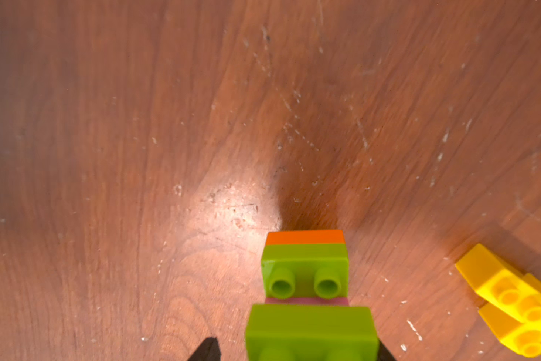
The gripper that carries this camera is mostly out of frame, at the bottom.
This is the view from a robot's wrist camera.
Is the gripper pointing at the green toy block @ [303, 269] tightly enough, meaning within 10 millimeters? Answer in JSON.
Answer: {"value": false}
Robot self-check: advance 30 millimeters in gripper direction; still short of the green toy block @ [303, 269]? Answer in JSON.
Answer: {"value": false}
